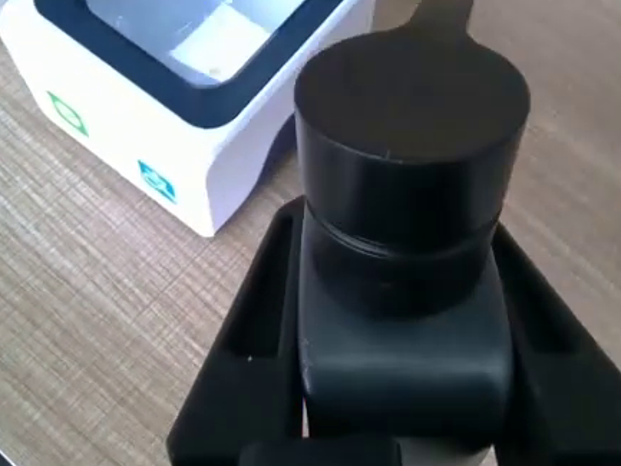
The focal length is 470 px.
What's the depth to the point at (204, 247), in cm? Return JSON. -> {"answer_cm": 20.2}
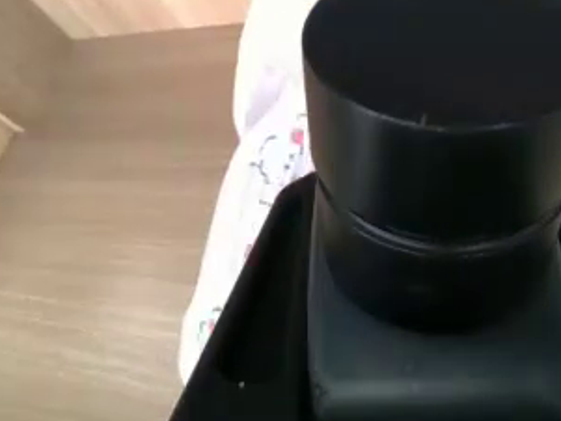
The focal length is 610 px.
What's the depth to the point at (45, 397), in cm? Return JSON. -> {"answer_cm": 56.5}
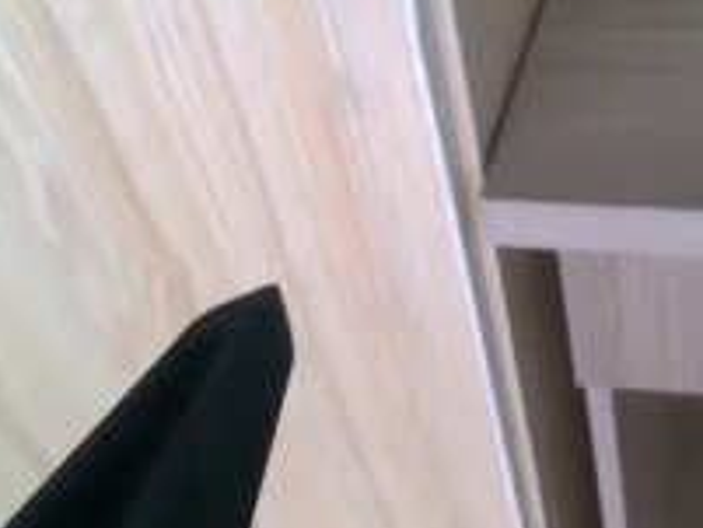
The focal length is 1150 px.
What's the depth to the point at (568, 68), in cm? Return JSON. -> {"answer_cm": 53.9}
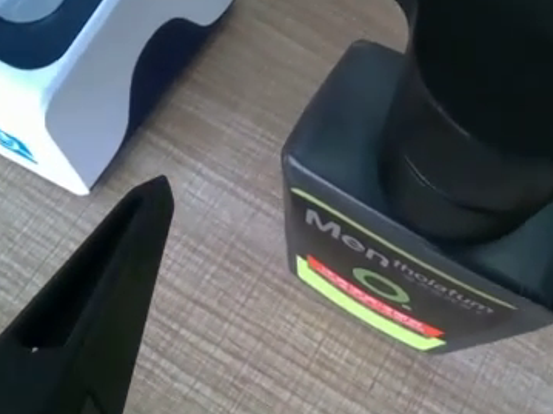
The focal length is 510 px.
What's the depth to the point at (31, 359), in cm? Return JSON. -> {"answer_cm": 7.6}
